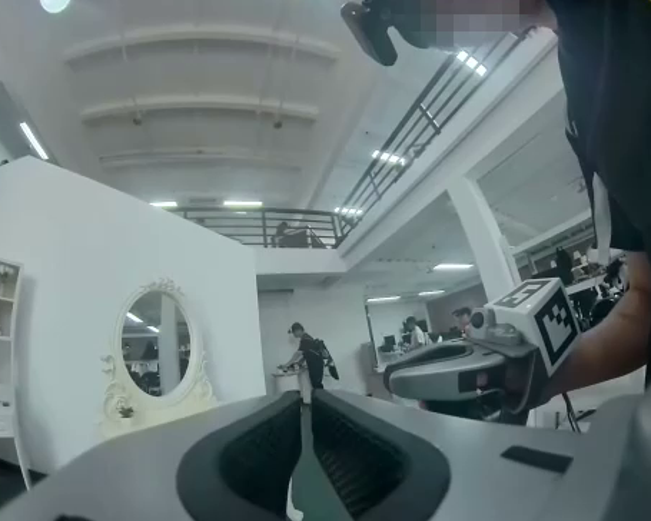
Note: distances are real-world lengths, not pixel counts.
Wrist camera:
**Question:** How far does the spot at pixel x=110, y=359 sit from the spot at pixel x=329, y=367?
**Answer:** About 4.00 meters.

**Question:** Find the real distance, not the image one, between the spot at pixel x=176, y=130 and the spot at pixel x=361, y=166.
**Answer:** Close to 4.34 meters.

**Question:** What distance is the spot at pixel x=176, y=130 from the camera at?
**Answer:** Close to 4.06 meters.

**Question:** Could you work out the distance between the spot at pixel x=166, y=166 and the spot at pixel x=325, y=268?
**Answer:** Somewhere around 4.89 meters.

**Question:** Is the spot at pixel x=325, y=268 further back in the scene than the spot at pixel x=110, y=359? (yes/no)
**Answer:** yes

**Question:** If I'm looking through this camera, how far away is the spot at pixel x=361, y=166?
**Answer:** 4.80 meters from the camera.

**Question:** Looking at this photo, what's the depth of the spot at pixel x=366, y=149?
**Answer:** It's about 4.43 meters away.

